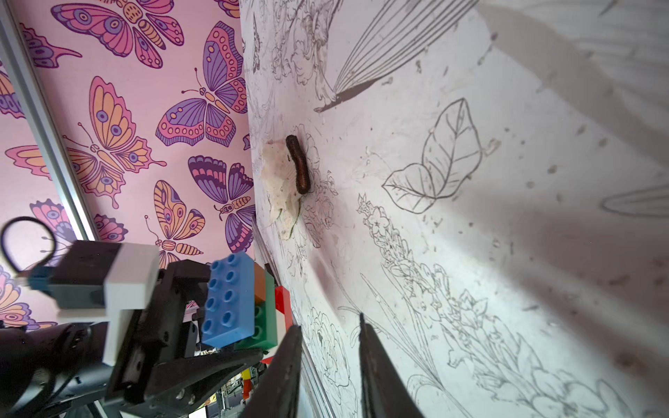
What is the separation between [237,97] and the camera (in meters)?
0.598

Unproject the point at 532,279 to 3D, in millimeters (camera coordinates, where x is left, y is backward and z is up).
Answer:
(-73, -85, -25)

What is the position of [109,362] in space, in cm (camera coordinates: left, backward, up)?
(16.2, -17.4, -10.9)

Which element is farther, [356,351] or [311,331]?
[311,331]

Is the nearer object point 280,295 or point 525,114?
point 525,114

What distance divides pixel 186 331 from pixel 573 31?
1.010 feet

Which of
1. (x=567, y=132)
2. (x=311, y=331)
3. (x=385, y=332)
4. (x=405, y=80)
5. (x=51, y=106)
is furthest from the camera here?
(x=51, y=106)

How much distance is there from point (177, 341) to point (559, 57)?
0.299 meters

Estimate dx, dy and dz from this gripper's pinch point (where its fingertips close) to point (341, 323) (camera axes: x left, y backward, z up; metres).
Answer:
(-0.012, -0.144, -0.062)

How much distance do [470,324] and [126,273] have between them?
0.639 feet

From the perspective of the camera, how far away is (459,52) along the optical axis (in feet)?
0.317

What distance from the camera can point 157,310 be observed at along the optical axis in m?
0.198

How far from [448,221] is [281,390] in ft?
0.308

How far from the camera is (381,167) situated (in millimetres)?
151

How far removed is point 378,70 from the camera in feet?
0.460

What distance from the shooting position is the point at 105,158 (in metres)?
0.530

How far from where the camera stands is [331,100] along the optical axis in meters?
0.196

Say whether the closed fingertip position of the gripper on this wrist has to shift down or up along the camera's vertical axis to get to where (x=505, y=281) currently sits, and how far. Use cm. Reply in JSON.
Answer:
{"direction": "up", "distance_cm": 2.2}

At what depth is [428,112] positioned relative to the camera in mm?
114

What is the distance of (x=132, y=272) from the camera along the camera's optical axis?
0.488 ft

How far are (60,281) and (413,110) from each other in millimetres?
208

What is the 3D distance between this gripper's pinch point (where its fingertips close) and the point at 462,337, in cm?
6.7

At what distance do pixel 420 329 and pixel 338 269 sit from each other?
0.098 metres

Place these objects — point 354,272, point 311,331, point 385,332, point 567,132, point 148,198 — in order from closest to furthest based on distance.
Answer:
1. point 567,132
2. point 385,332
3. point 354,272
4. point 311,331
5. point 148,198

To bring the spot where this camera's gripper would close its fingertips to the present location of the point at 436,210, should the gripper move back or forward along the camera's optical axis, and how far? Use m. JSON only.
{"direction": "forward", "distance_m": 0.022}

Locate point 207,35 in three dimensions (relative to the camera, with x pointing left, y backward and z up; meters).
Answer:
(0.273, -0.531, 0.354)

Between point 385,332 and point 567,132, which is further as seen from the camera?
point 385,332
